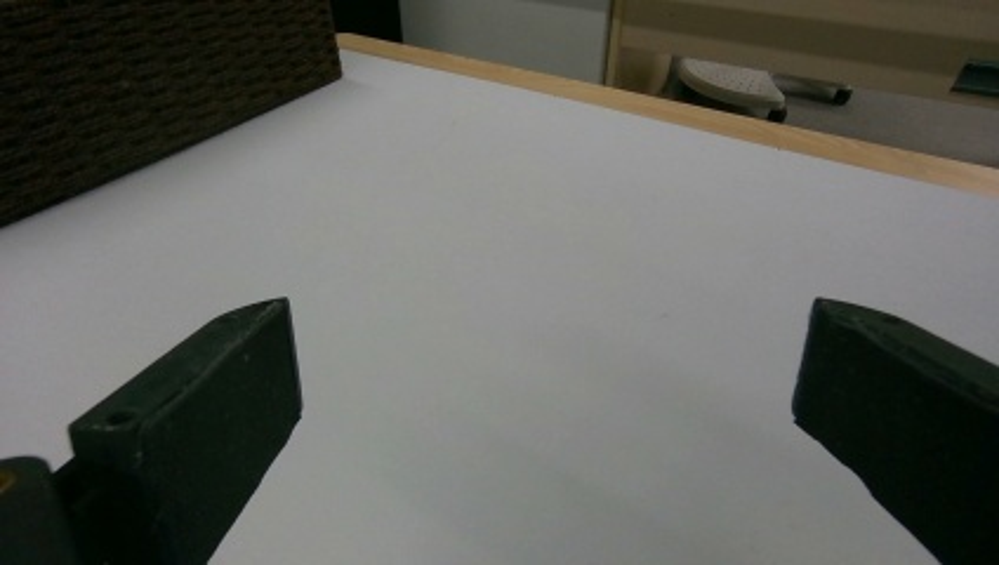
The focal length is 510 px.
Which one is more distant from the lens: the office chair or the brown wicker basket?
The office chair
